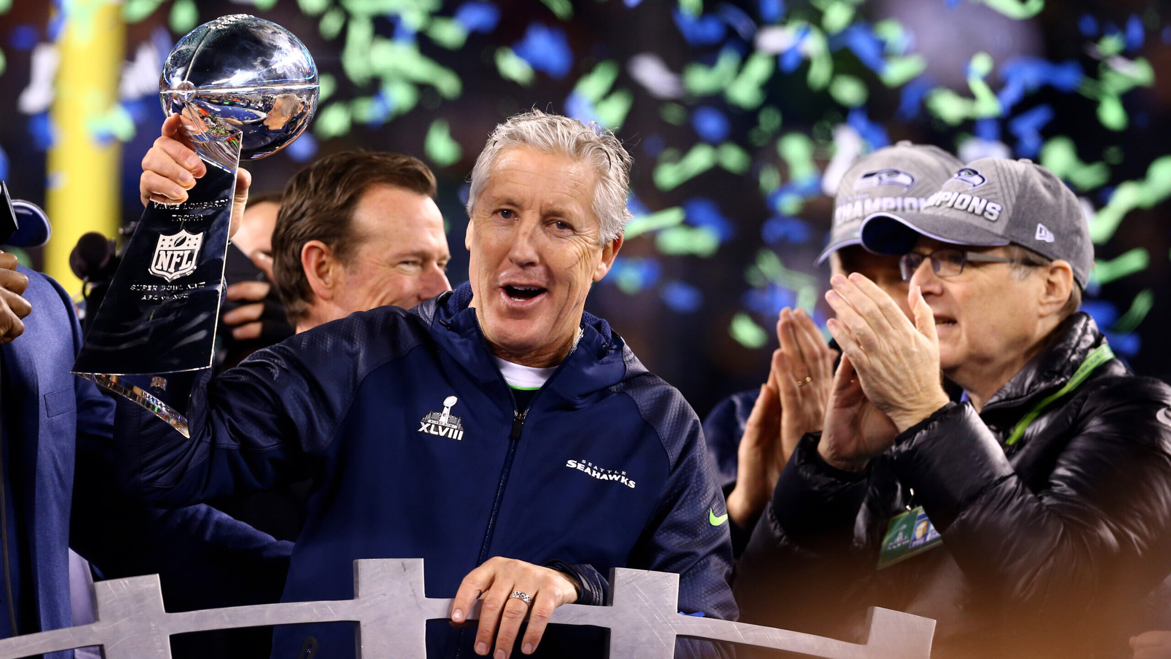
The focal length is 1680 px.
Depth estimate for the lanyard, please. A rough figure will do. About 1.9 m.
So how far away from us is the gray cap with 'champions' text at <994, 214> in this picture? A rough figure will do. 1.9 m or so.
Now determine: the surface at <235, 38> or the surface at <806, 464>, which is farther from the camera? Farther: the surface at <806, 464>
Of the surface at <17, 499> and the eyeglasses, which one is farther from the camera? It's the eyeglasses.
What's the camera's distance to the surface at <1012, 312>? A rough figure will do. Approximately 1.9 m.
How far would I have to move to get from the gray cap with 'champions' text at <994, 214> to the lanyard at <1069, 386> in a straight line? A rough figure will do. The distance is about 0.2 m.
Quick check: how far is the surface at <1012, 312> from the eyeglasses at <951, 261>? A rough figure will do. My estimate is 0.1 m.
